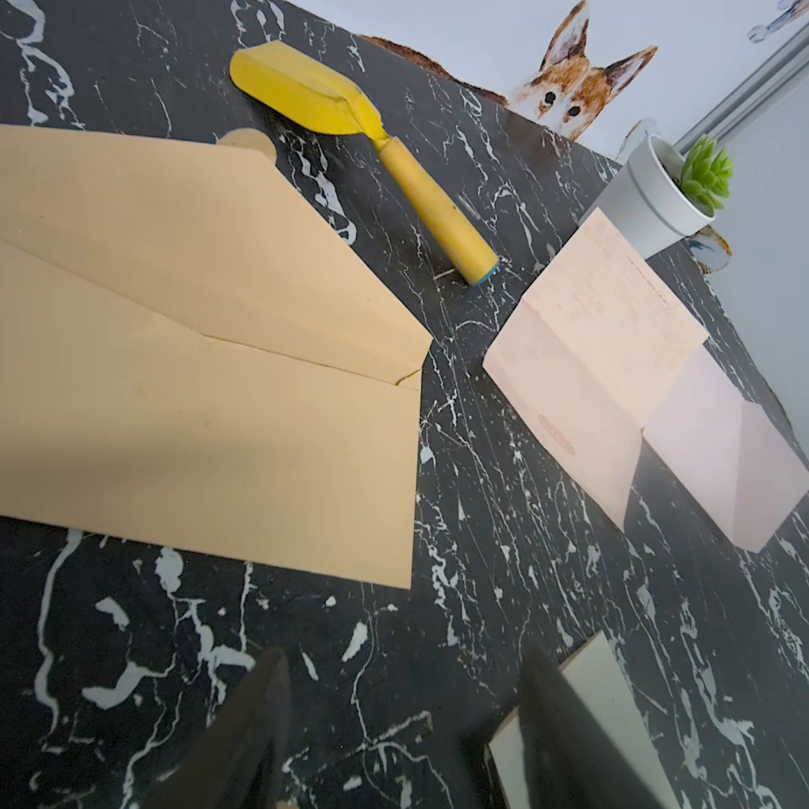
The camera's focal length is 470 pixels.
To center the yellow shovel at (306,91) on the gripper's axis, what sideways and vertical motion is required? Reply in plain English. -> Shift 5.8 centimeters left and 11.9 centimeters up.
Is the brown envelope at (88,336) right of the gripper or left of it? Reply in plain English. -> For the brown envelope at (88,336), it's left.
Would the jaws have to travel up or down in the wrist-cam image to be aimed directly at the brown envelope at (88,336)? Reply in plain English. -> It has to go up to point at the brown envelope at (88,336).
In gripper-forward terms, how far away is the brown envelope at (88,336) from the tips? Reply in plain English. -> 10.7 centimeters in the pointing direction.
Tell me how far into the scene the yellow shovel at (306,91) sits, measured from the camera. Reply in plain English. -> It's about 27.5 centimeters away.
